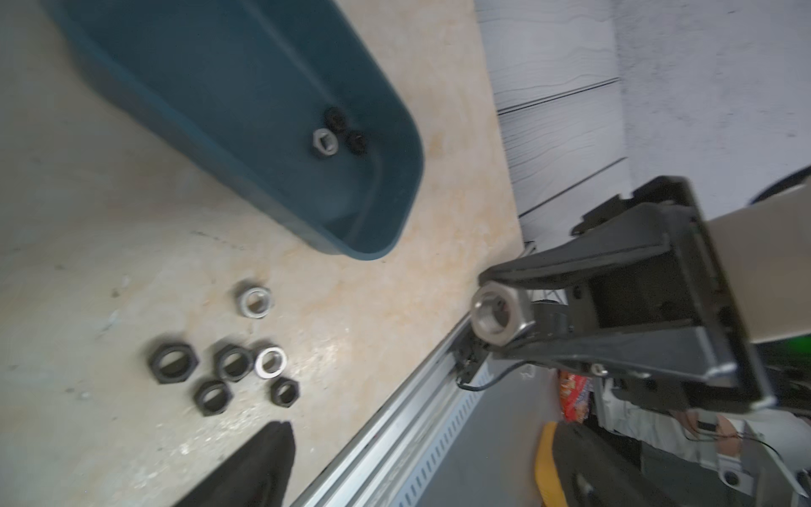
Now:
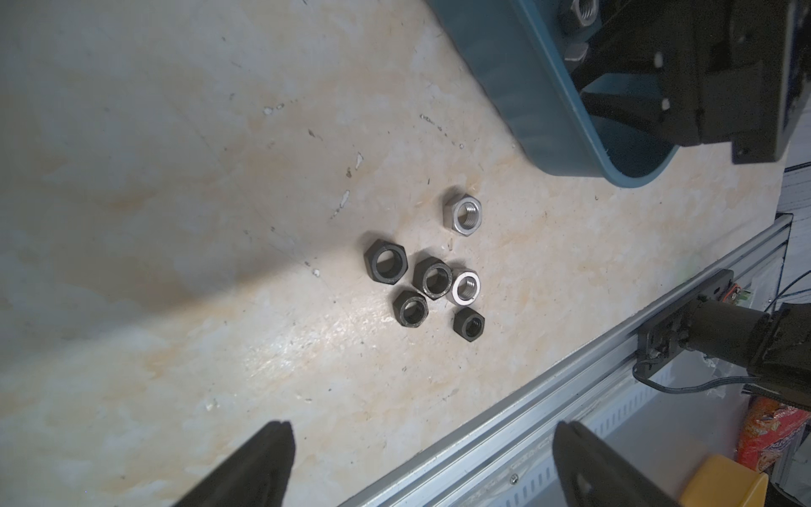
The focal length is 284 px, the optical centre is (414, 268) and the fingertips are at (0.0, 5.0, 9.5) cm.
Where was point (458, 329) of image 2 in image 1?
[274, 400]
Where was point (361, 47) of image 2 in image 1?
[115, 190]
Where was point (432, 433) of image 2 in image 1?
out of view
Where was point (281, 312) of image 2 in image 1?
[35, 452]
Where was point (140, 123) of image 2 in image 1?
out of view
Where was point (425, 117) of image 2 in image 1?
[198, 232]
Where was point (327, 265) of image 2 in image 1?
[99, 385]
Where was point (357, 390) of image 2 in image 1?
[163, 500]
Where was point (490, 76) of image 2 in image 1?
[252, 197]
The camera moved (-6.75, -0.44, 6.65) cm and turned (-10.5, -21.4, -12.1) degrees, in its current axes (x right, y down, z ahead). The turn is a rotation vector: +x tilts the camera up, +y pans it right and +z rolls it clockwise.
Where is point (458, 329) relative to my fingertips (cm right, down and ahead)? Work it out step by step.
Same point in image 1: (274, 400)
Lens distortion: small
Corrected for the turn = (274, 400) rotated by (10.5, 21.4, 12.1) degrees = (378, 314)
Shift in x = 378 - 458 = -80 px
Pixels from centre = 378 - 414 = -36 px
Depth = (focal length * move right - pixels from centre * move ahead) / shift = (284 * (-6.75) - (-36) * 6.65) / (-80) = (-1917 - (-239.4)) / (-80) = -1677.6 / (-80) = 21.0 cm
Right of the camera ≈ 3.2 cm
Down from the camera ≈ 4.2 cm
From the fingertips = (right, down, depth) - fingertips = (3.2, 4.2, 21.0) - (0.0, 5.0, 9.5) = (3.2, -0.8, 11.5) cm
Is that point where the fingertips would close? no
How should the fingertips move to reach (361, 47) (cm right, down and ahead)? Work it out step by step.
Same point in image 1: (115, 190)
Lens distortion: small
Corrected for the turn = (115, 190) rotated by (10.5, 21.4, 12.1) degrees = (290, 116)
Shift in x = 290 - 361 = -71 px
Pixels from centre = 290 - 414 = -124 px
Depth = (focal length * move right - pixels from centre * move ahead) / shift = (284 * (-6.75) - (-124) * 6.65) / (-71) = (-1917 - (-824.6)) / (-71) = -1092.4 / (-71) = 15.4 cm
Right of the camera ≈ -2.9 cm
Down from the camera ≈ -11.2 cm
From the fingertips = (right, down, depth) - fingertips = (-2.9, -11.2, 15.4) - (0.0, 5.0, 9.5) = (-2.9, -16.2, 5.9) cm
Is that point where the fingertips would close? no
